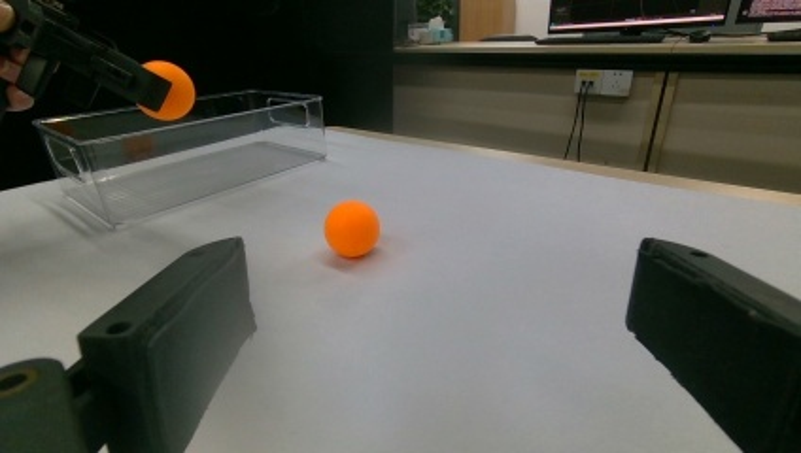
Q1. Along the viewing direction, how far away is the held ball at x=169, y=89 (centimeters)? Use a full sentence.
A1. The held ball at x=169, y=89 appears at a camera distance of 26.7 cm.

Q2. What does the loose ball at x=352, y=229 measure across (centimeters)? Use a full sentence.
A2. A grasp on the loose ball at x=352, y=229 requires a jaw opening of about 3.9 cm.

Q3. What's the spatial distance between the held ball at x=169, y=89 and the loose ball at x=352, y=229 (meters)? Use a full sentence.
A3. Measured point to point, the held ball at x=169, y=89 and the loose ball at x=352, y=229 are 0.151 m apart.

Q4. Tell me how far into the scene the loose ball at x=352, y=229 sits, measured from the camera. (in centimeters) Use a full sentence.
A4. The loose ball at x=352, y=229 has a depth from the camera of 27.6 cm.

